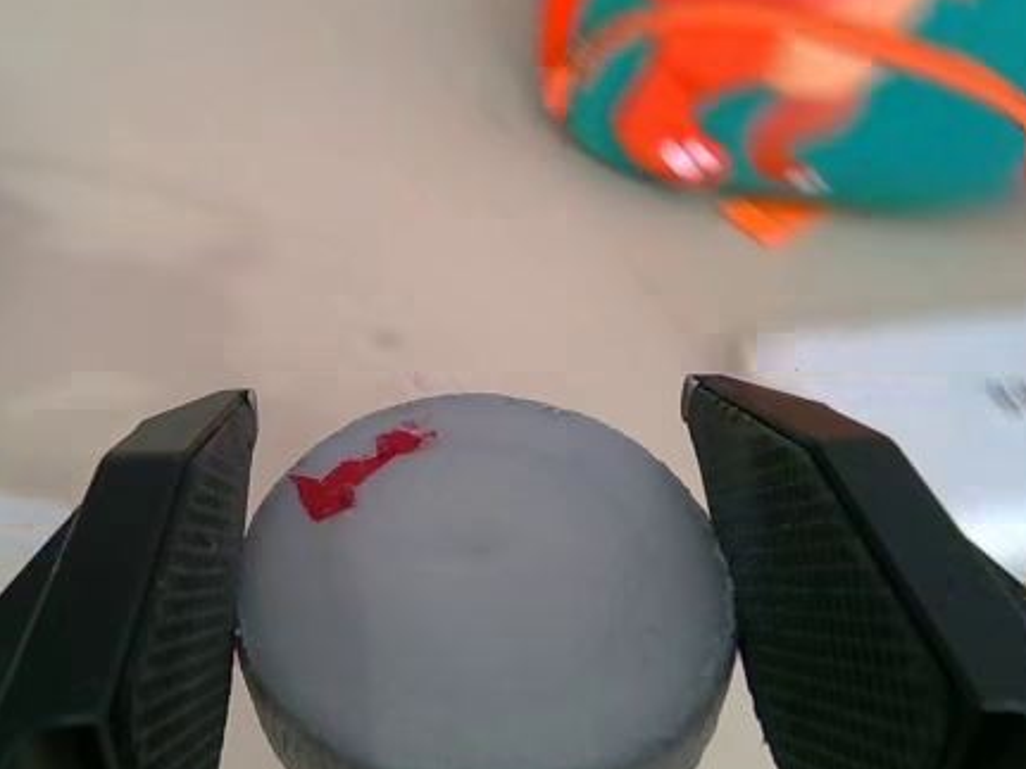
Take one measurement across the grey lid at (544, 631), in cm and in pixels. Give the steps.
Real span ≈ 4.4 cm
Edges: (240, 610), (736, 645)
Apparent span = √((736 - 240)² + (645 - 610)²) = 497 px
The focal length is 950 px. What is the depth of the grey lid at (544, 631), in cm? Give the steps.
Depth = focal length · real span / apparent span = 950 · 4.4 / 497 = 8.4 cm
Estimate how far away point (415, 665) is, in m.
0.078
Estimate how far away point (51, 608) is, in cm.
6.3
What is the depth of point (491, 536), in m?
0.088
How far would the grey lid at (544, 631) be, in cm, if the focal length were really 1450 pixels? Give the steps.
Depth = focal length · real span / apparent span = 1450 · 4.4 / 497 = 12.8 cm
